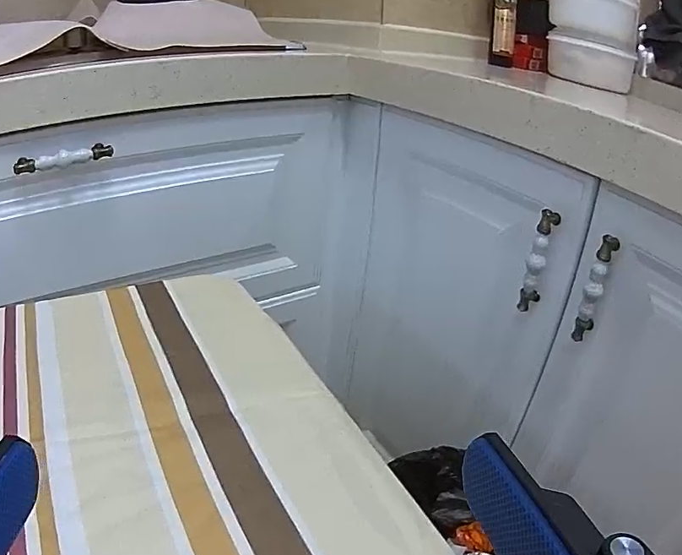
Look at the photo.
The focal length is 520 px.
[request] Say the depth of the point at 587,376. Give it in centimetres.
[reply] It's roughly 53.0 cm from the lens.
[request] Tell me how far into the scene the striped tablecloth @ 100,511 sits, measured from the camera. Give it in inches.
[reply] I'd estimate 10.5 in.
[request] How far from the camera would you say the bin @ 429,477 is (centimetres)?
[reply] I'd estimate 64.3 cm.
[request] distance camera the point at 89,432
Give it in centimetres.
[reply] 32.3 cm, roughly.
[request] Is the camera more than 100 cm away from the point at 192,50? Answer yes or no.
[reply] no
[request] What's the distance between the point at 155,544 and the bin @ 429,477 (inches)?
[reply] 18.1 in or so.
